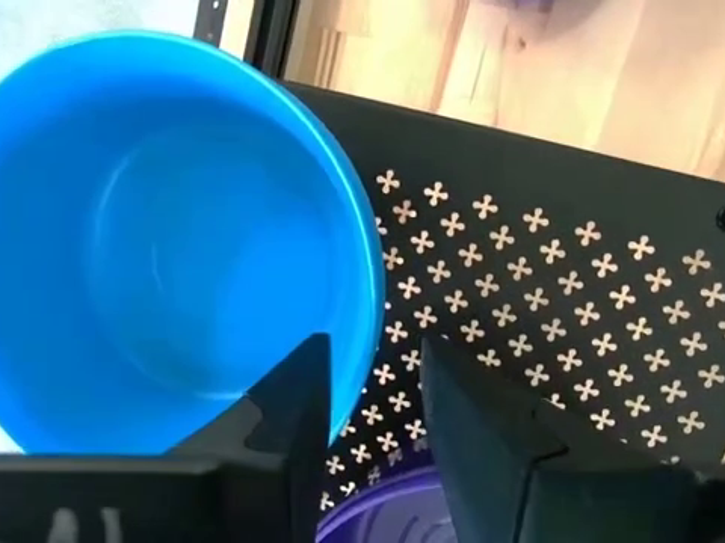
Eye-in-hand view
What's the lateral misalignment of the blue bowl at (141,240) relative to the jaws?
Left: 3.0in.

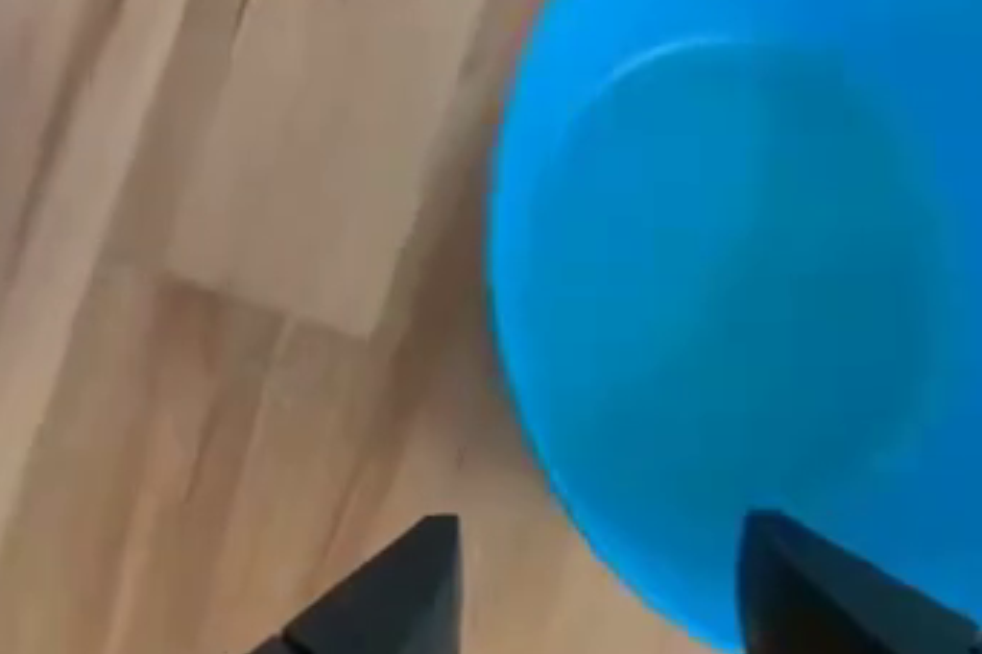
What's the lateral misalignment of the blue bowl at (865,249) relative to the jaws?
Right: 2.1in.

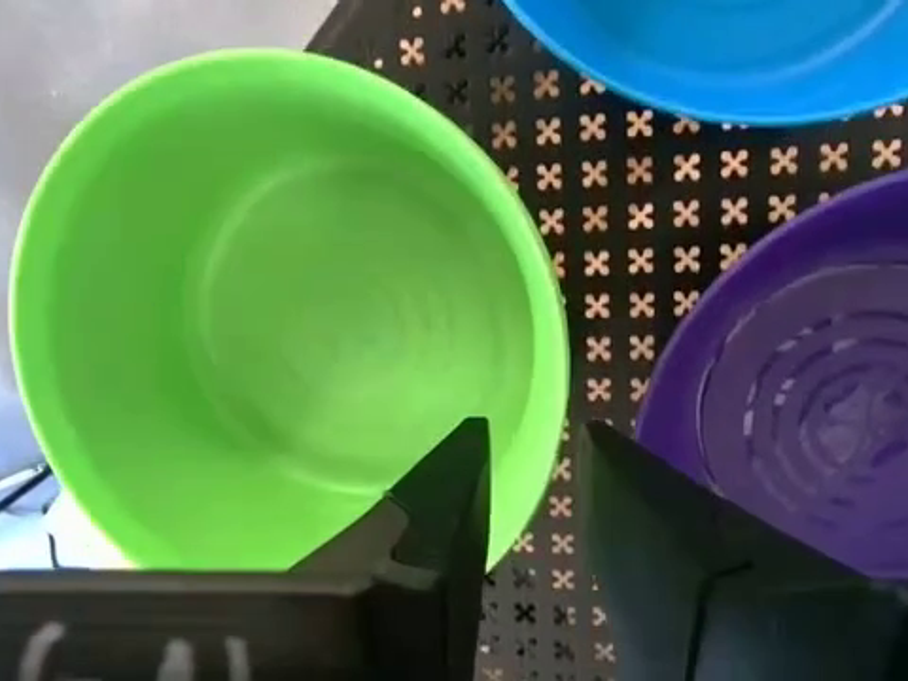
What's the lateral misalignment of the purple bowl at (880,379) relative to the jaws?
Right: 3.6in.

